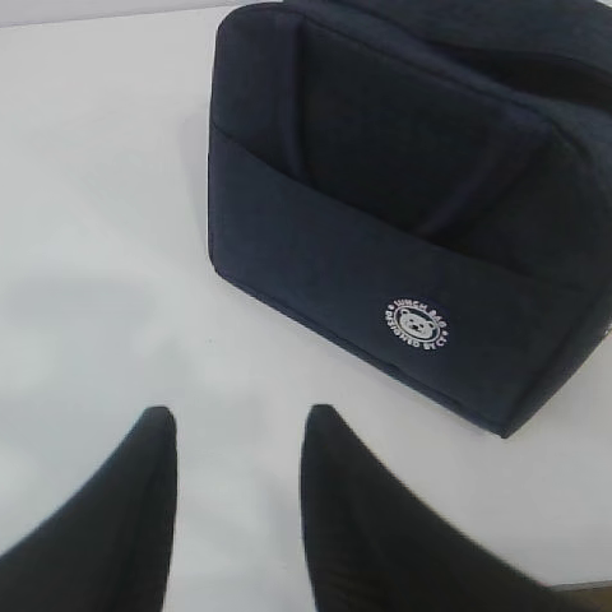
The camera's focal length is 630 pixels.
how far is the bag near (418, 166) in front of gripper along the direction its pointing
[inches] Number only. 6.7
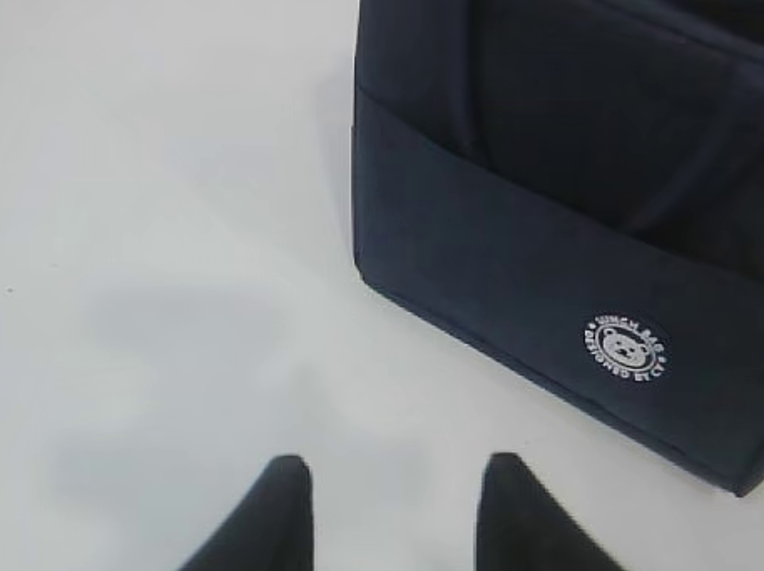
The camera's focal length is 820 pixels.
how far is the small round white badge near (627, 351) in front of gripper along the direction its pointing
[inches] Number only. 7.8
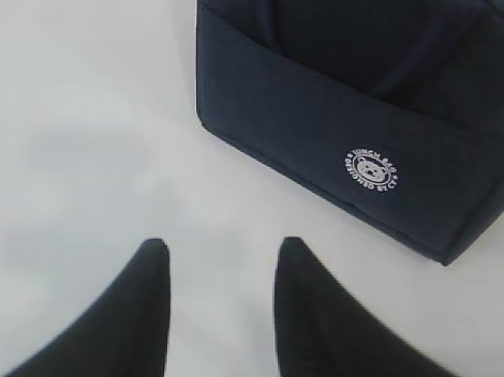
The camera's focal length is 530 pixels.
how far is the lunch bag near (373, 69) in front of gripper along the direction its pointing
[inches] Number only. 6.9
